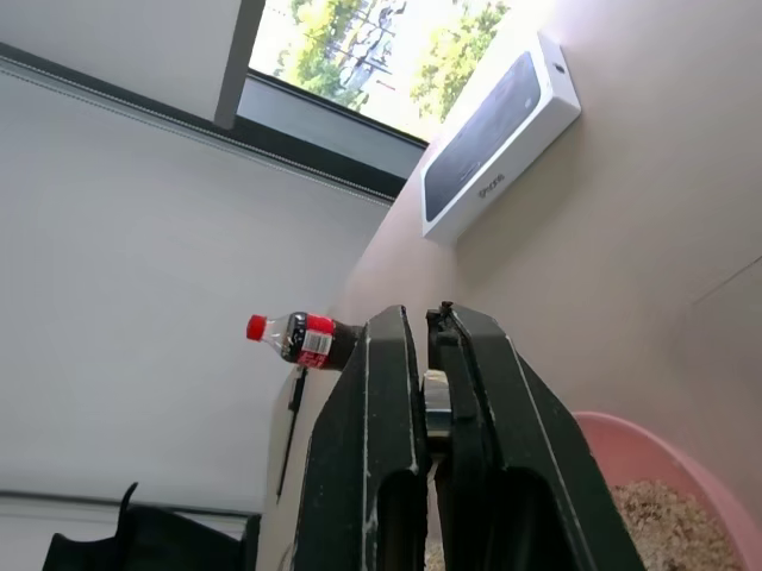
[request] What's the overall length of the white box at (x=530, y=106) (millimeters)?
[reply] That's around 177 millimeters.
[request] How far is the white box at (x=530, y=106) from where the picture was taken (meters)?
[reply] I'd estimate 0.347 meters.
